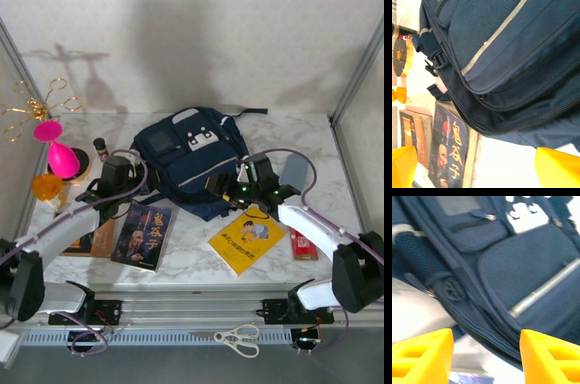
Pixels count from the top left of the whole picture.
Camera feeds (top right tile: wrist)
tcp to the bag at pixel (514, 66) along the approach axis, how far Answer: 8.6 centimeters
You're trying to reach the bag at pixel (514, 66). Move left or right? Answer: Right
